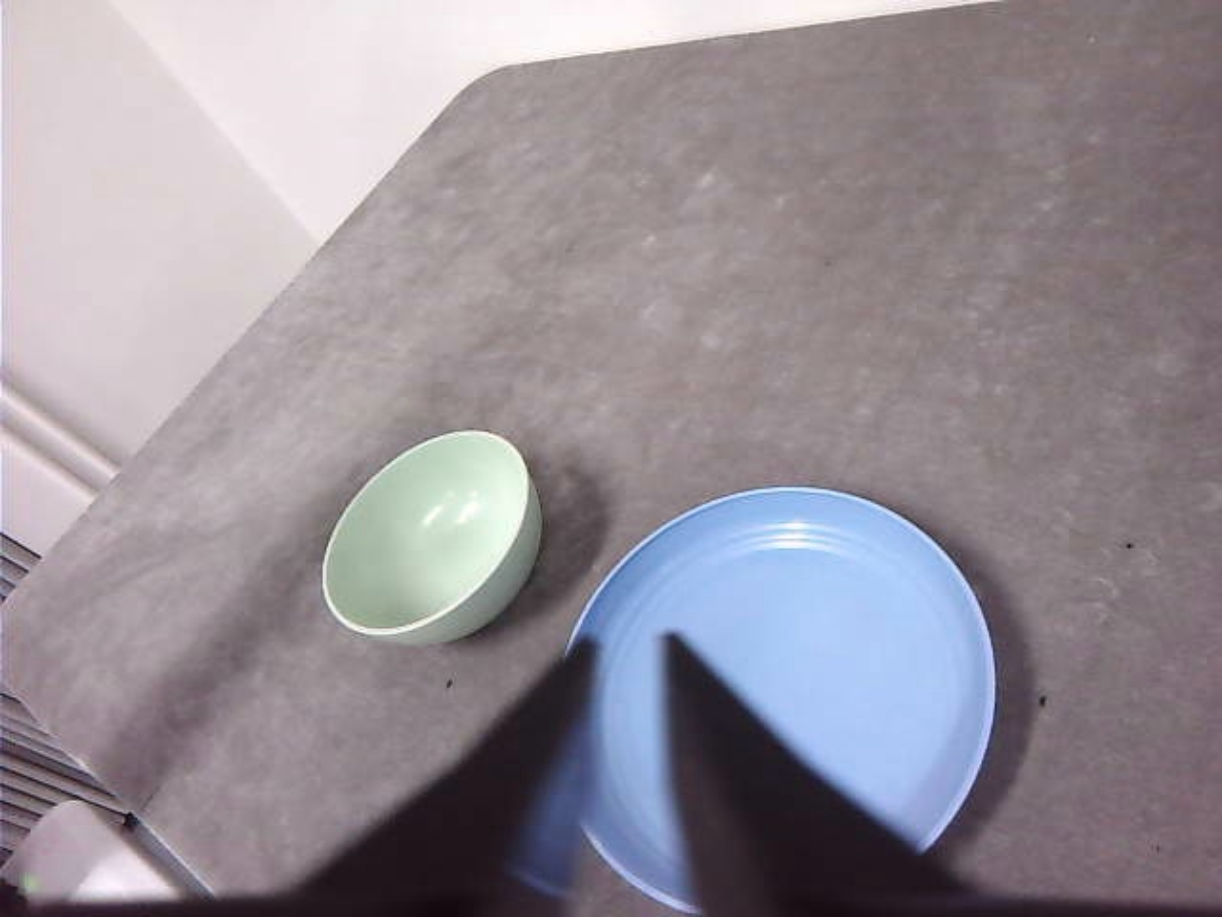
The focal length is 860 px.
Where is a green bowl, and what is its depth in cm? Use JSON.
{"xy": [434, 545], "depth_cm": 55.5}
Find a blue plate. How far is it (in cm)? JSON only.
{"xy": [821, 602], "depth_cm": 41.5}
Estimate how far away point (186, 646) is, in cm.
60.0
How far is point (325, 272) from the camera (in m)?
0.864
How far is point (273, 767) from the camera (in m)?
0.501
